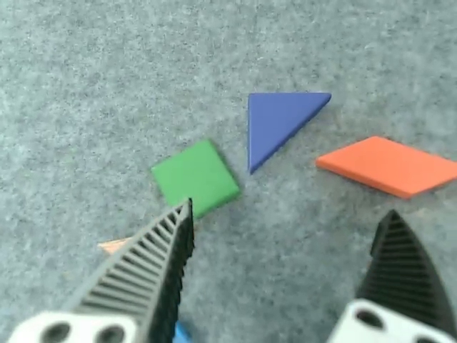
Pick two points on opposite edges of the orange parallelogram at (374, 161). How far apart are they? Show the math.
Actual size ≈ 5.1 cm
Opposite edges: (336, 149), (442, 184)
Apparent size = √((442 - 336)² + (184 - 149)²) = 112 px
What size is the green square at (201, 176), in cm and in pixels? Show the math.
Actual size ≈ 3.4 cm
Opposite edges: (165, 198), (226, 163)
Apparent size = √((226 - 165)² + (198 - 163)²) = 70 px
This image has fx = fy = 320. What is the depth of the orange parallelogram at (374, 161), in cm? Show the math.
Depth = focal length · actual size / apparent size = 320 · 5.1 / 112 = 14.6 cm
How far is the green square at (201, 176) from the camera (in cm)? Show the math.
Depth = focal length · actual size / apparent size = 320 · 3.4 / 70 = 15.5 cm
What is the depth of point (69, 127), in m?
0.183
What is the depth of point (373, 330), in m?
0.068
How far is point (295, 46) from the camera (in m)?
0.191
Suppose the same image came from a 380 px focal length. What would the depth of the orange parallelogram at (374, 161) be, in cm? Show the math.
Depth = focal length · actual size / apparent size = 380 · 5.1 / 112 = 17.3 cm
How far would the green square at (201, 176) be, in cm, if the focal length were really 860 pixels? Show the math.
Depth = focal length · actual size / apparent size = 860 · 3.4 / 70 = 41.8 cm
